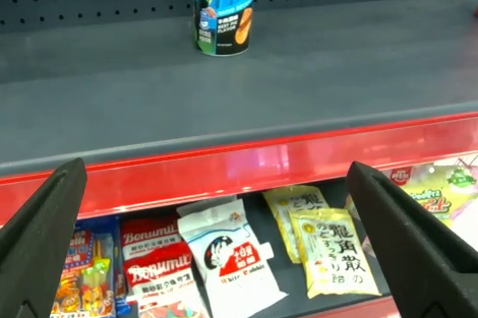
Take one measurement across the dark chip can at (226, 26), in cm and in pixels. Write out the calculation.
Physical size: about 6.2 cm
Opposite edges: (195, 26), (251, 26)
Size in pixels = 251 - 195 = 56 px
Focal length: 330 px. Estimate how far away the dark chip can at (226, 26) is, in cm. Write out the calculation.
Depth = focal length * physical size / size in pixels = 330 * 6.2 / 56 = 36.5 cm
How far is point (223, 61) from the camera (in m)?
0.372
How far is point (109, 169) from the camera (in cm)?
24.8
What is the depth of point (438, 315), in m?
0.083
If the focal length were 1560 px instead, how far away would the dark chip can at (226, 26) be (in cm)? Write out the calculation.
Depth = focal length * physical size / size in pixels = 1560 * 6.2 / 56 = 172.7 cm
